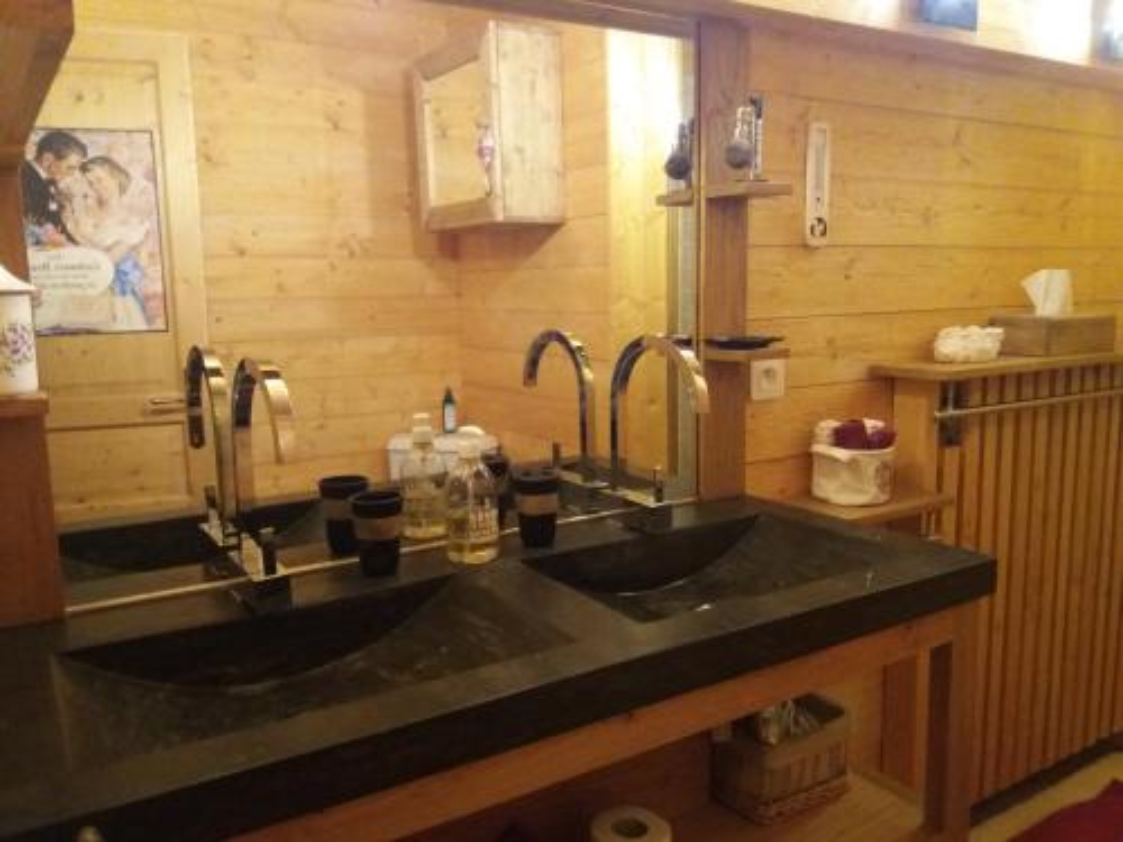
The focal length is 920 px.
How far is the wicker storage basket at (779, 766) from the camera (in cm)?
177.4
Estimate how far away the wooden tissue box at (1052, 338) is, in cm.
222.7
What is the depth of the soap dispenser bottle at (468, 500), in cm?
146.2
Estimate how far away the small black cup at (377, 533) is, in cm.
135.9
